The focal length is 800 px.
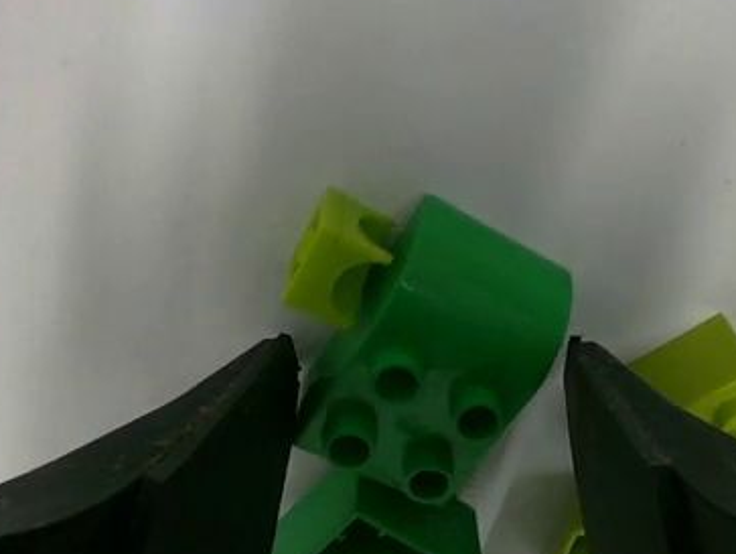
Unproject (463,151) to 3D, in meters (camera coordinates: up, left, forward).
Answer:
(0.022, -0.016, 0.135)

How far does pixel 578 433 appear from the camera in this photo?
13.6cm

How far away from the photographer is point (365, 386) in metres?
0.135

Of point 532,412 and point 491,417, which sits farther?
point 532,412

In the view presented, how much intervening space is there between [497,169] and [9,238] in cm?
8.6

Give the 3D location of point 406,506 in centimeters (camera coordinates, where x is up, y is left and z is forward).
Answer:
(-4.4, -0.8, 15.2)

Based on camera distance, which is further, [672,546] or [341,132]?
[341,132]

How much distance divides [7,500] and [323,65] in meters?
0.078

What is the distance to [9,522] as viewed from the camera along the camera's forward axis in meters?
0.071

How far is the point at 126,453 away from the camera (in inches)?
3.73

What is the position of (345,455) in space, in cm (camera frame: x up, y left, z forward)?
(-3.1, 0.4, 14.1)

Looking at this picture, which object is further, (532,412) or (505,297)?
(532,412)

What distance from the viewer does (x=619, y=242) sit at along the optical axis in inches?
5.59

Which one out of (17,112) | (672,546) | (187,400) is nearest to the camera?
(672,546)

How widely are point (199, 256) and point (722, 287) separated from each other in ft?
0.321

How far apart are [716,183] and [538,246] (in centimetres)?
3.4

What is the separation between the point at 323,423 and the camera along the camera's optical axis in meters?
0.143

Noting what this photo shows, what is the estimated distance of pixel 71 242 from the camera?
14.6 centimetres

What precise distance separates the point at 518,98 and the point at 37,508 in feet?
0.300

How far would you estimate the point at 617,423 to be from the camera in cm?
10.2

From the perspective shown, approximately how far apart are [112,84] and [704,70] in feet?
0.317

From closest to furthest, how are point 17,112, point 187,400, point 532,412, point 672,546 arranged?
1. point 672,546
2. point 187,400
3. point 17,112
4. point 532,412

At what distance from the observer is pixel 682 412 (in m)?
0.101
